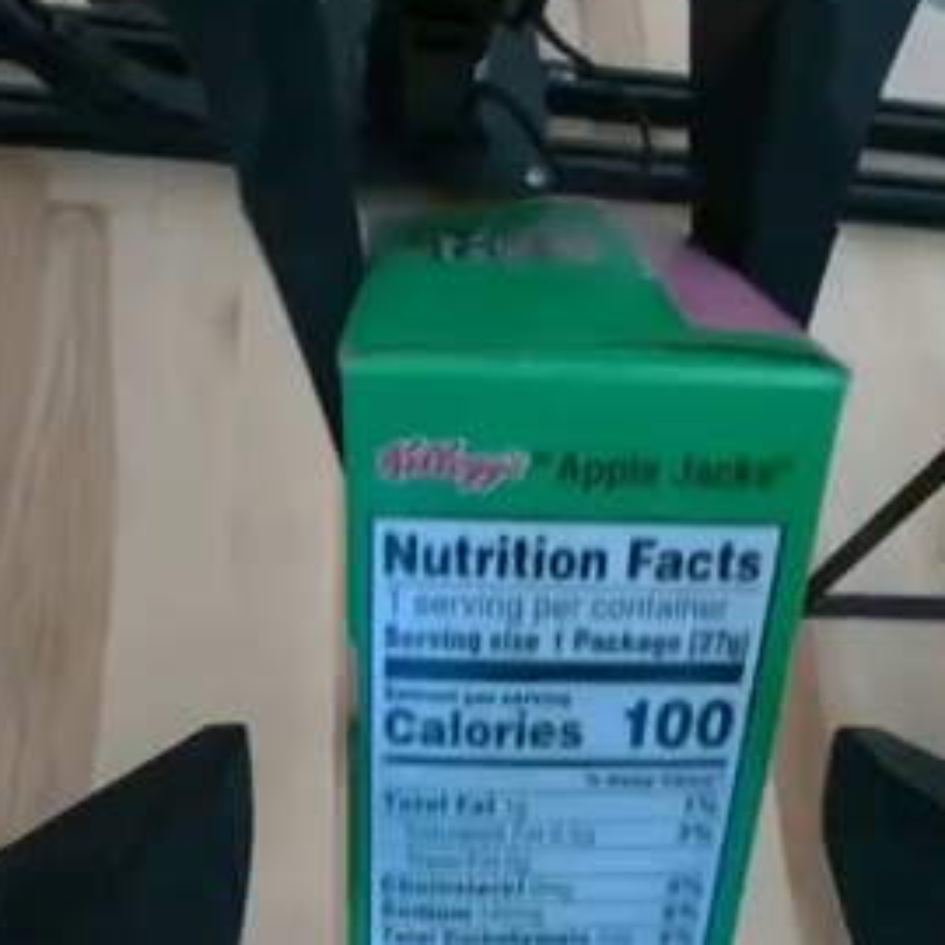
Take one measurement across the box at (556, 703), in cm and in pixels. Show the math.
Real size: about 4.1 cm
Edge pixels: (355, 703), (782, 703)
Size in pixels = 782 - 355 = 427 px
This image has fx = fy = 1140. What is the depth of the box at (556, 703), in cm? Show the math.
Distance = focal length * real size / size in pixels = 1140 * 4.1 / 427 = 10.9 cm
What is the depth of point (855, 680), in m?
0.485
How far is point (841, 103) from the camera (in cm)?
12.2
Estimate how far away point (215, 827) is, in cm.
9.1
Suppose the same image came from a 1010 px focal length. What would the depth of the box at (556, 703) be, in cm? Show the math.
Distance = focal length * real size / size in pixels = 1010 * 4.1 / 427 = 9.7 cm
